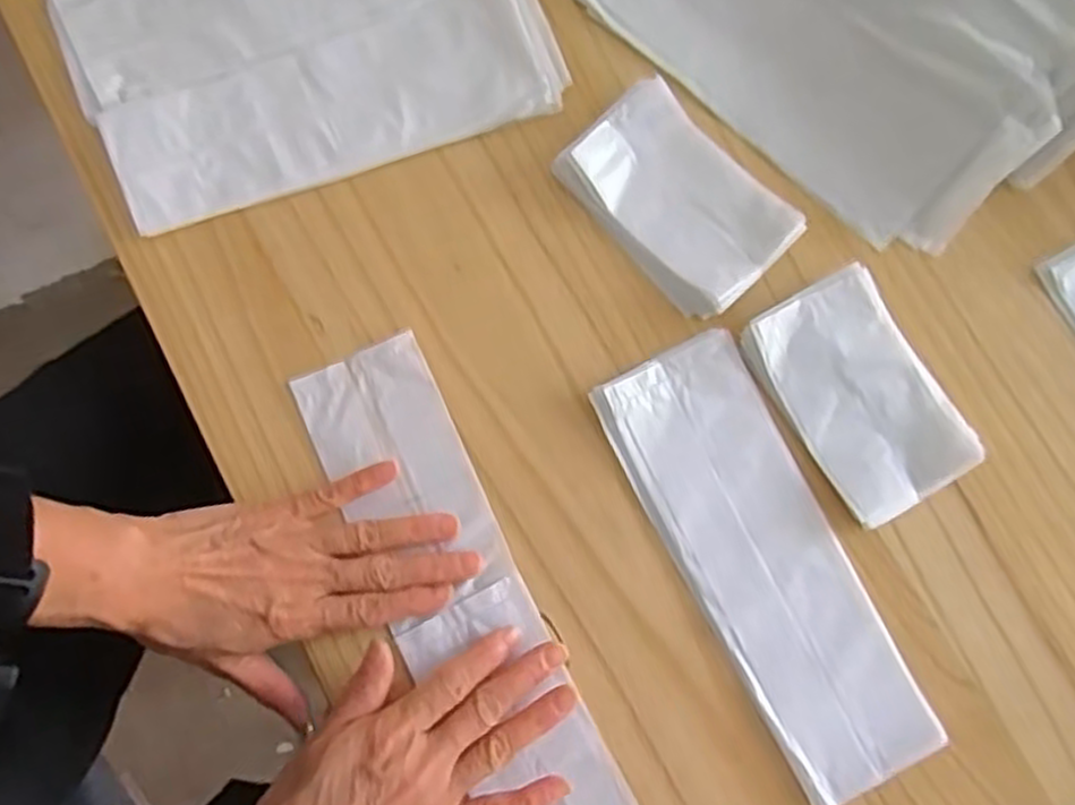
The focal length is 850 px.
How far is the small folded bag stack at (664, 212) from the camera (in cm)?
49.4
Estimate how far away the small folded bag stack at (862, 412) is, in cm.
48.0
